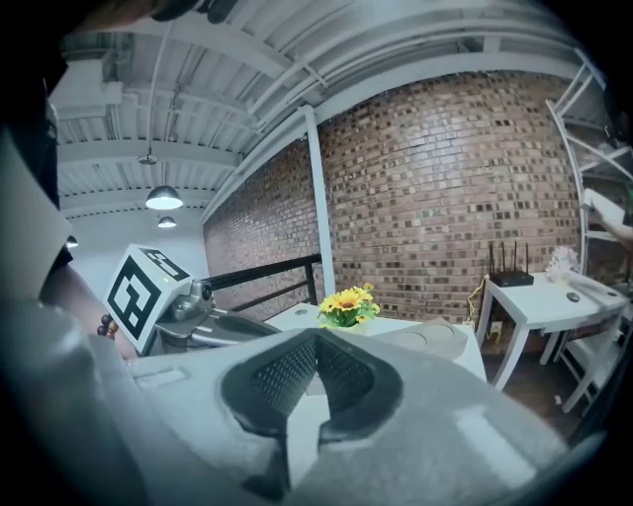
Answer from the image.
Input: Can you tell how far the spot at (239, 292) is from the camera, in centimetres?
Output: 294.3 centimetres.
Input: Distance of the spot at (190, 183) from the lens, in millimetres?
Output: 2778 millimetres.
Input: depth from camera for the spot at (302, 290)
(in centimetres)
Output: 175.8 centimetres.
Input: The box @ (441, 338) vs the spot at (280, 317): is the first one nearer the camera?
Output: Yes.
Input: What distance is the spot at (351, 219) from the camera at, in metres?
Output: 1.265 metres.
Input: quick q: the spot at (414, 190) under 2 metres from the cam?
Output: Yes.
